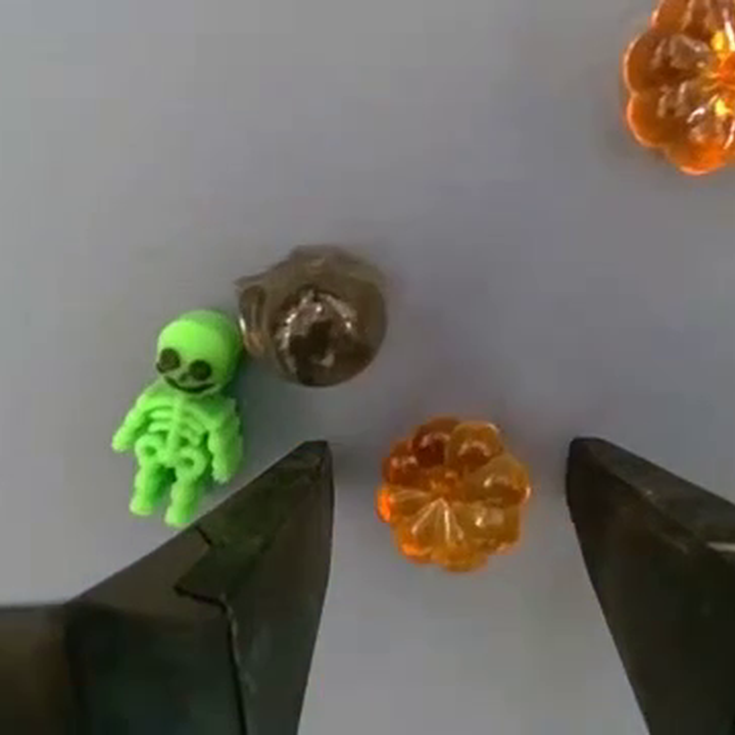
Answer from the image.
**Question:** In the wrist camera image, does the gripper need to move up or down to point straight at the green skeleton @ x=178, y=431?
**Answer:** up

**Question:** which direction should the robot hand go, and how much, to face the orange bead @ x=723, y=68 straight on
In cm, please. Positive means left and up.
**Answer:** (-3.1, 6.1)

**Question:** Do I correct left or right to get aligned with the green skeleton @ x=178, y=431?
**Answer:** left

